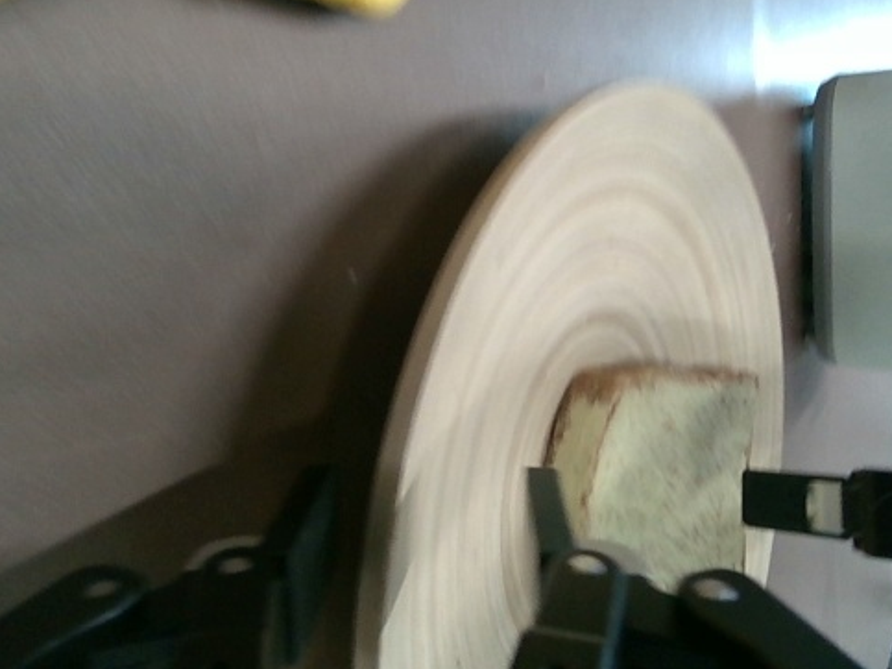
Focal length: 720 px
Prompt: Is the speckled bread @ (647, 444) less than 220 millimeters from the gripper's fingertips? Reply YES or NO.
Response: YES

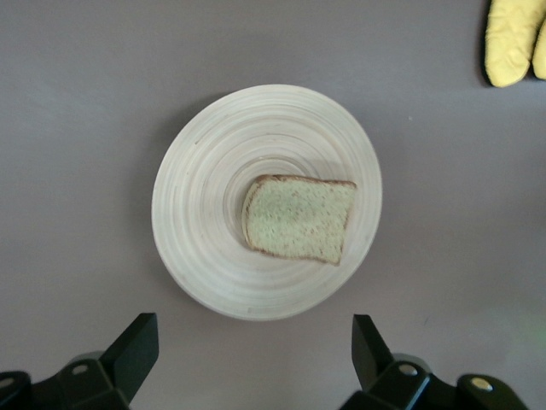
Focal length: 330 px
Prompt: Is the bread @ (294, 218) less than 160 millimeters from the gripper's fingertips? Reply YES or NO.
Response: NO

